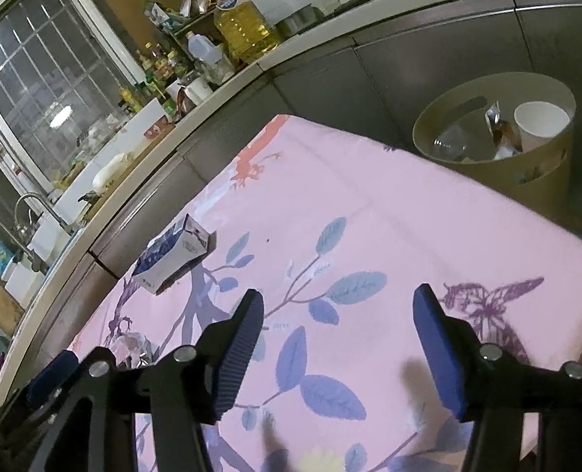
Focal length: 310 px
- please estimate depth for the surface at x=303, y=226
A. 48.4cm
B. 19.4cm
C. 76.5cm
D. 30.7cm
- D
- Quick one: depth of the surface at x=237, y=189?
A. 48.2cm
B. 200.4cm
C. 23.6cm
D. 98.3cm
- A
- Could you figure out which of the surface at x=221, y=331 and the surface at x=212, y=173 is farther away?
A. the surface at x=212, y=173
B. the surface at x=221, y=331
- A
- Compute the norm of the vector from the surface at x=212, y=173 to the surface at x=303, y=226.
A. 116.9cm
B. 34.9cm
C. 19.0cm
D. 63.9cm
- D
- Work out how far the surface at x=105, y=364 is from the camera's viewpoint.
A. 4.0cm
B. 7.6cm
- B
